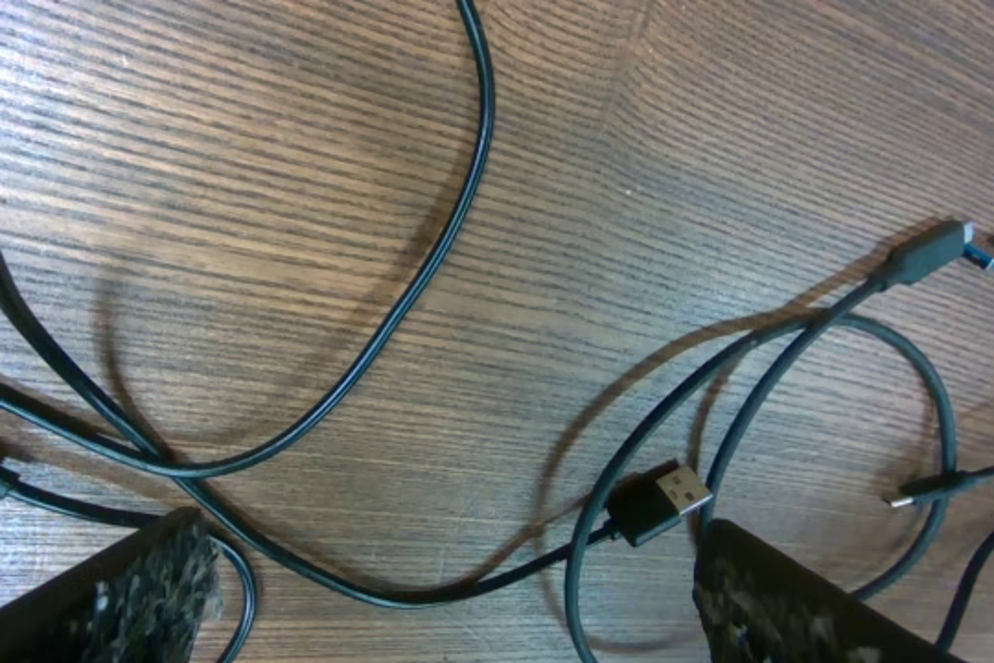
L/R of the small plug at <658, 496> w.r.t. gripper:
right
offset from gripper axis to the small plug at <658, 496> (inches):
right: 2.3; down: 1.8
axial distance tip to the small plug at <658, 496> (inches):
2.5
